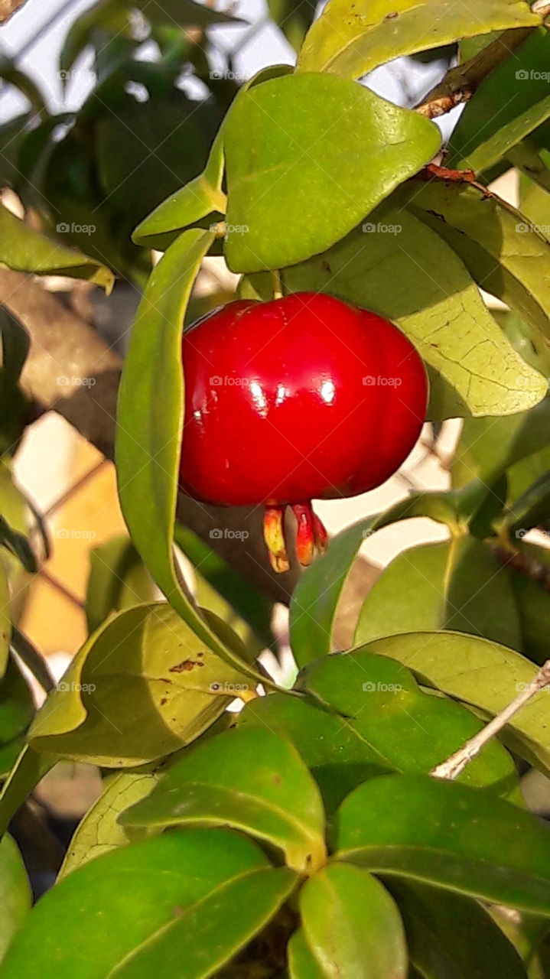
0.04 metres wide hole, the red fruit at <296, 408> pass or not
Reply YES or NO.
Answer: YES
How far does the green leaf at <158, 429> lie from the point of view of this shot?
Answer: 0.138 metres
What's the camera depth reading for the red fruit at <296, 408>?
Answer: 0.157 metres
